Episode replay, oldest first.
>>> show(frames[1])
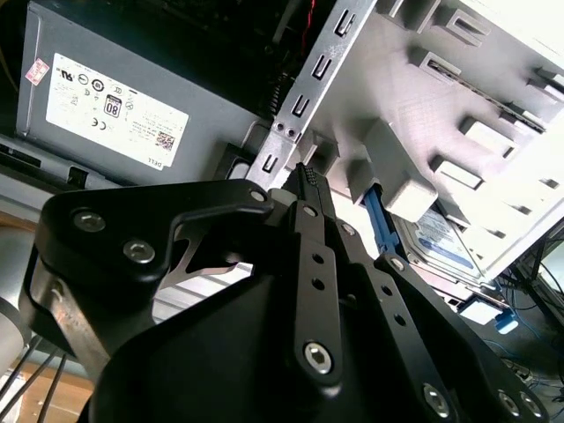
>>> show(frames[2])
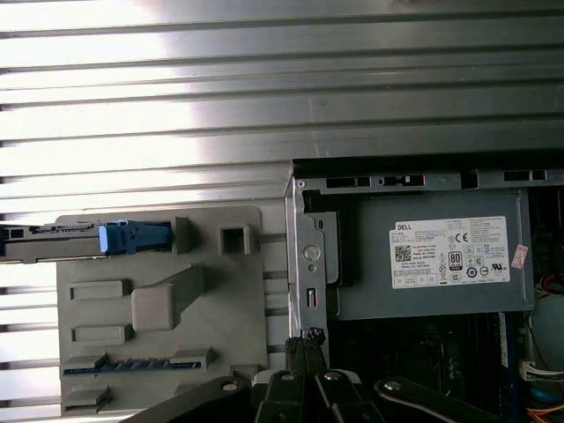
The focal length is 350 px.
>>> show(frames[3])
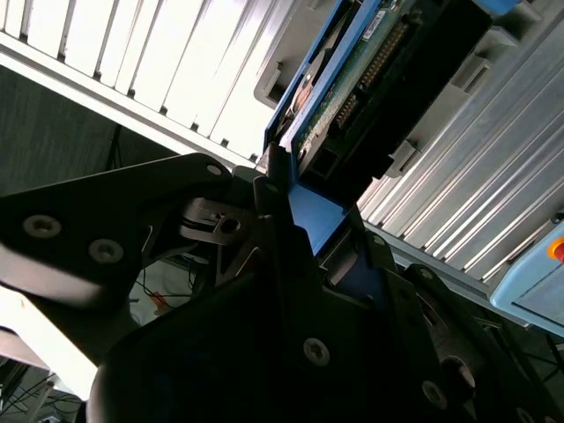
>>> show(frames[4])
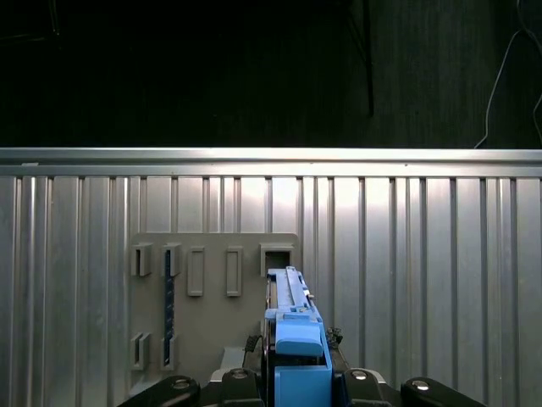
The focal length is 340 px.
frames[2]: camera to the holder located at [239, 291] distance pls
36.8 cm
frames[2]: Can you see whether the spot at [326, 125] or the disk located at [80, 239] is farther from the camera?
the spot at [326, 125]
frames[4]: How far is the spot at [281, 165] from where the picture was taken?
42.4 cm
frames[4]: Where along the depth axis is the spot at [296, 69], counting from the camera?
120.0 cm
